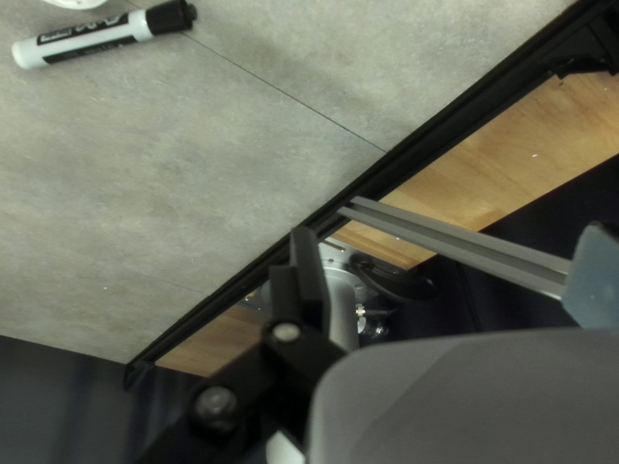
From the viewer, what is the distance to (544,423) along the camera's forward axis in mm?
69

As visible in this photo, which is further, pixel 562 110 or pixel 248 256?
pixel 248 256

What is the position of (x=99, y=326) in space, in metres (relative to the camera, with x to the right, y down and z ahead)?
(-0.311, 0.141, 0.666)

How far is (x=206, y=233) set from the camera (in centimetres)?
46.7

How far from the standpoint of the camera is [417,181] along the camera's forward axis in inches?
16.43

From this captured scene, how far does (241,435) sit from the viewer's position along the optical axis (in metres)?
0.10

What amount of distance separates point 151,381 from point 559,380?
0.85m

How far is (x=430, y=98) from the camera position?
1.079ft

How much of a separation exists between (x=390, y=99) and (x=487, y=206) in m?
0.17

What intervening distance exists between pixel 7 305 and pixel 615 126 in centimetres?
71.4

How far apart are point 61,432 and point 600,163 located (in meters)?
0.80

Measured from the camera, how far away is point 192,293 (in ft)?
1.88

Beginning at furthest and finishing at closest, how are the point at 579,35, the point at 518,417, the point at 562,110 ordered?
the point at 562,110, the point at 579,35, the point at 518,417

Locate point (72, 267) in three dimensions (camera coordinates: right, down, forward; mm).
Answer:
(-279, 41, 525)

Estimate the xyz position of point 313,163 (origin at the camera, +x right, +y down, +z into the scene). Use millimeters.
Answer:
(2, -57, 383)

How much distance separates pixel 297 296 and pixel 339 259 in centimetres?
39.4

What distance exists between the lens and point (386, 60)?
0.30m

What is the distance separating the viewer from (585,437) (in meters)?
0.07

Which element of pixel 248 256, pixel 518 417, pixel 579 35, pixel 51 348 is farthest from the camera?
pixel 51 348

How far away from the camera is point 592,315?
0.483 feet

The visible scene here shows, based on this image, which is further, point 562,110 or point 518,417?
point 562,110

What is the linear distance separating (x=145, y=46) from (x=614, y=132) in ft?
1.14

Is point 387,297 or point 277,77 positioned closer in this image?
point 277,77
